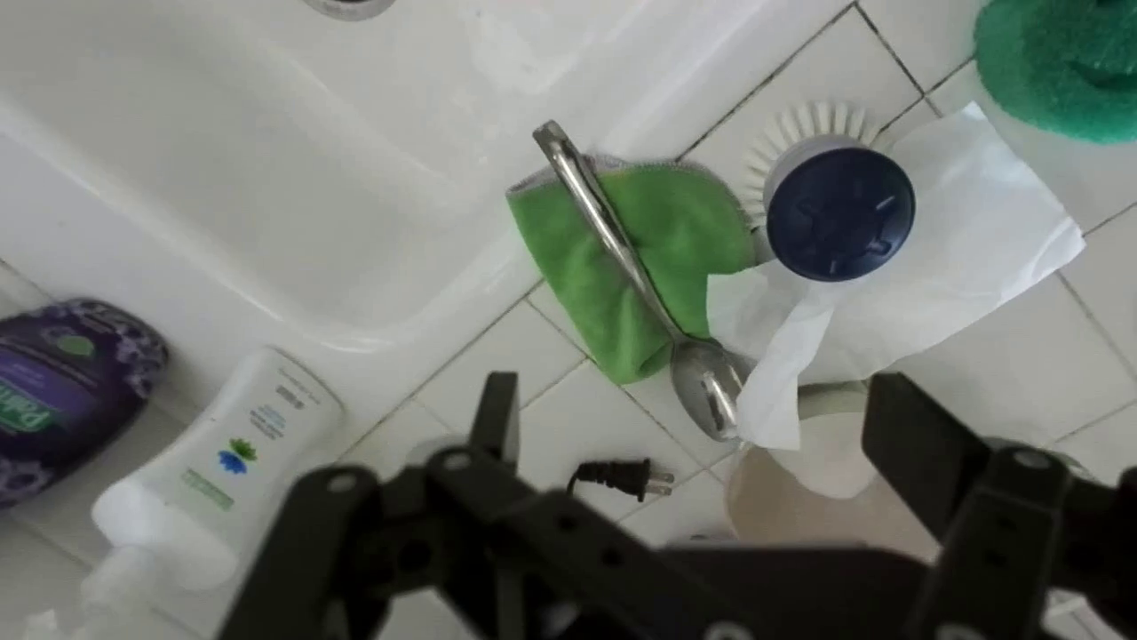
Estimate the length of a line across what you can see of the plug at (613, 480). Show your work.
Actual size ≈ 6.8 cm
Endpoints: (570, 480), (673, 480)
Size in pixels = 673 - 570 = 103 px
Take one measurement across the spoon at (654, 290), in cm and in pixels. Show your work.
Actual size ≈ 18.8 cm
Endpoints: (563, 130), (737, 434)
Size in pixels = √((737 - 563)² + (434 - 130)²) = 350 px
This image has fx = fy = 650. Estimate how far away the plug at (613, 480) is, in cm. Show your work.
Distance from the camera = focal length × actual size / size in pixels = 650 × 6.8 / 103 = 42.9 cm
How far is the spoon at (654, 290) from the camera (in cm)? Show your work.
Distance from the camera = focal length × actual size / size in pixels = 650 × 18.8 / 350 = 34.9 cm
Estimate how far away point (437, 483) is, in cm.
11.0
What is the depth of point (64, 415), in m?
0.374
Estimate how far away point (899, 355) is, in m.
0.345
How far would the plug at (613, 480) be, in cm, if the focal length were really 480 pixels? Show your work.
Distance from the camera = focal length × actual size / size in pixels = 480 × 6.8 / 103 = 31.7 cm
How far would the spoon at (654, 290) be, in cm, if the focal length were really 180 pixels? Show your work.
Distance from the camera = focal length × actual size / size in pixels = 180 × 18.8 / 350 = 9.7 cm
